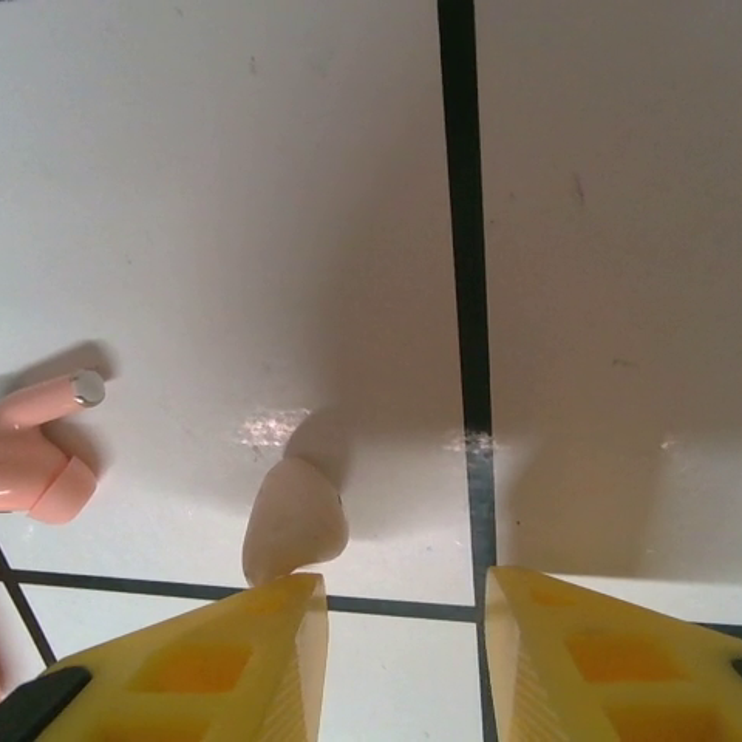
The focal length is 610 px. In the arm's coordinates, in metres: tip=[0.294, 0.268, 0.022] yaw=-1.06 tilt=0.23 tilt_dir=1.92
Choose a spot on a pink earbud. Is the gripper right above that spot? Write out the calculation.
Pink earbud: pixel (8, 470)
Where the gripper would land: (416, 559)
Gap right in the picture ~ -0.063 m
Gap up in the picture ~ 0.017 m
Picture right, in the arm's axes = (cos(yaw), sin(yaw)) = (cos(-1.06), sin(-1.06)) = (0.489, -0.872)
Picture up, in the arm's axes = (-sin(yaw), cos(yaw)) = (0.872, 0.489)
Move = gap right * picture right + gap up * picture up = -0.063 * (0.489, -0.872) + 0.017 * (0.872, 0.489) = (-0.016, 0.063) m
New position = tip + move = (0.294, 0.268) + (-0.016, 0.063) = (0.278, 0.331) m
Length of the move = sqrt((-0.016)**2 + 0.063**2) = 0.065 m
Lined up (within 0.02 m)? 0.065 >= 0.02, so no
